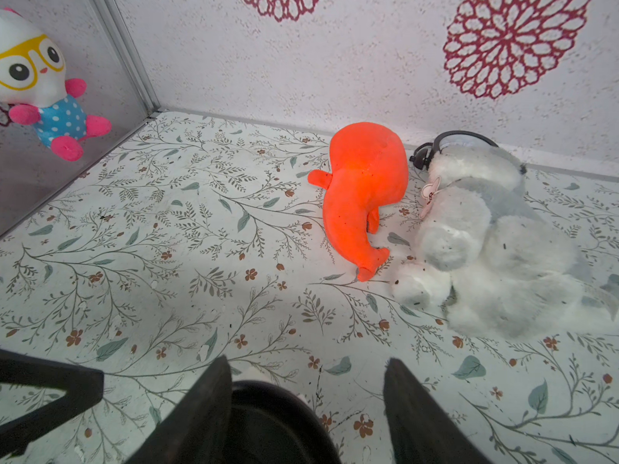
Judge whether the spot at pixel [450, 137] lies more than 750 millimetres away from the camera.
A: No
B: Yes
A

Need depth of the spot at pixel [515, 205] from the camera.
A: 259 millimetres
B: 553 millimetres
A

Checking: how far is the spot at pixel [548, 162] from my camera right now?
A: 278 millimetres
B: 476 millimetres
C: 815 millimetres
D: 163 millimetres
B

How far do you reckon the spot at pixel [450, 137] is from the spot at pixel [117, 431]?
A: 304 millimetres
B: 573 millimetres
B

